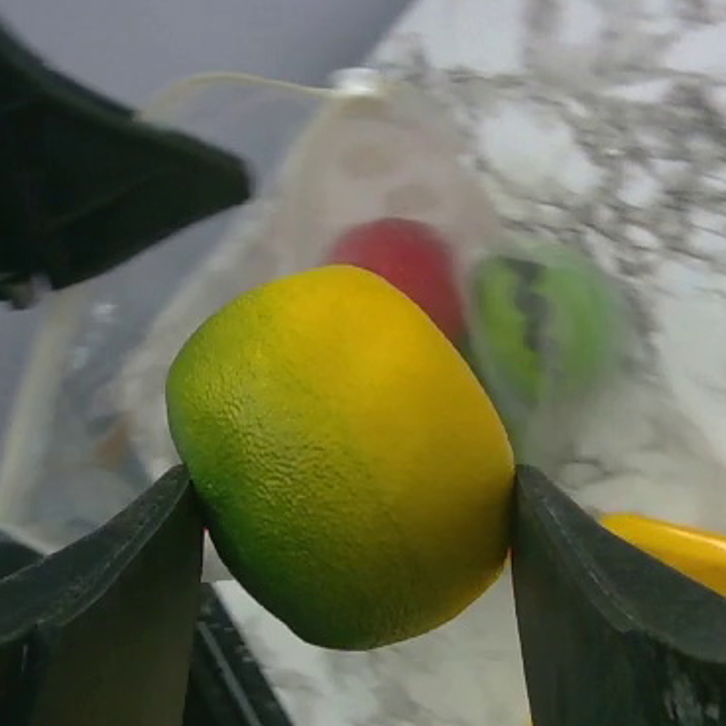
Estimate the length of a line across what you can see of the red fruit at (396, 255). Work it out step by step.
True size ≈ 5.8 cm
Endpoints: (353, 228), (459, 295)
Size in pixels = √((459 − 353)² + (295 − 228)²) = 125 px
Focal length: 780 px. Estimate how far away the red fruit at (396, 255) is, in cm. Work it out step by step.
Depth = focal length × true size ÷ size in pixels = 780 × 5.8 ÷ 125 = 36.2 cm
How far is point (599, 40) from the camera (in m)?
0.505
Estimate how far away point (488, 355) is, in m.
0.363
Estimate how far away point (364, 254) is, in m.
0.348
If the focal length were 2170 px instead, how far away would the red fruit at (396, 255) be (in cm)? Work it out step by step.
Depth = focal length × true size ÷ size in pixels = 2170 × 5.8 ÷ 125 = 100.7 cm
